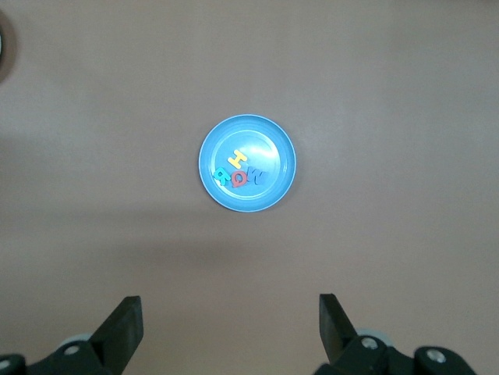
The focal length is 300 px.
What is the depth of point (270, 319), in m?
0.658
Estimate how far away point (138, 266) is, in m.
0.650
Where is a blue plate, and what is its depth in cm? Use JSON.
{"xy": [246, 155], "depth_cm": 62.8}
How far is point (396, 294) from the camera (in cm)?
65.5
